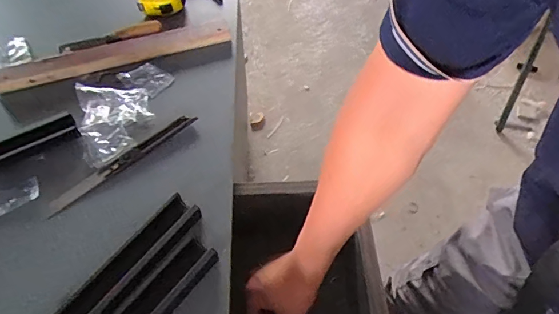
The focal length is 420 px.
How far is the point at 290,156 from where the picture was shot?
1.63 m

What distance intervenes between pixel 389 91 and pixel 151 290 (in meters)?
0.29

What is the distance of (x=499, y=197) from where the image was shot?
538 mm

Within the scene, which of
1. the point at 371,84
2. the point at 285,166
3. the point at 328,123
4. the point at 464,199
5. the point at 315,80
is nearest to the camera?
the point at 371,84

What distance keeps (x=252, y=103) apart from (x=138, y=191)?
4.679 feet

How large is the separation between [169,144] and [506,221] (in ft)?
1.44

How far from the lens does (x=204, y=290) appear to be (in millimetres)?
428

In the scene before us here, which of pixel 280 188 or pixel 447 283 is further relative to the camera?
pixel 447 283

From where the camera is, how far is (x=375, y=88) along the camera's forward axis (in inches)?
14.04

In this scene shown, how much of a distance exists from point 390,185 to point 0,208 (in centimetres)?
43.6

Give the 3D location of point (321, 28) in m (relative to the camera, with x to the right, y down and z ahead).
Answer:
(0.259, -0.793, 2.595)

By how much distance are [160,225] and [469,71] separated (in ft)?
1.09

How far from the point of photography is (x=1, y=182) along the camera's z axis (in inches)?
19.81

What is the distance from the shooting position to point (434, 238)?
1.38 m

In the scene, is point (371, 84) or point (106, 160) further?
point (106, 160)

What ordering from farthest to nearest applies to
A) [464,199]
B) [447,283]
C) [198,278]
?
1. [464,199]
2. [447,283]
3. [198,278]

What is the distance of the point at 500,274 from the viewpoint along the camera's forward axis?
52.3 centimetres

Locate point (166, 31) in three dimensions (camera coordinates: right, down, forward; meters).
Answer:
(-0.195, -0.216, 0.724)

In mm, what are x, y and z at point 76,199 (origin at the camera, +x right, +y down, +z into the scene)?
(-237, 50, 492)

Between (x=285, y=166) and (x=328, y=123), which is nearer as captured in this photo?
(x=285, y=166)

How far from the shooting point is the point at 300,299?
484 millimetres

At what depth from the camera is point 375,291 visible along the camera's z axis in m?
0.45

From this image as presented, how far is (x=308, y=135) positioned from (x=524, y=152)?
829mm
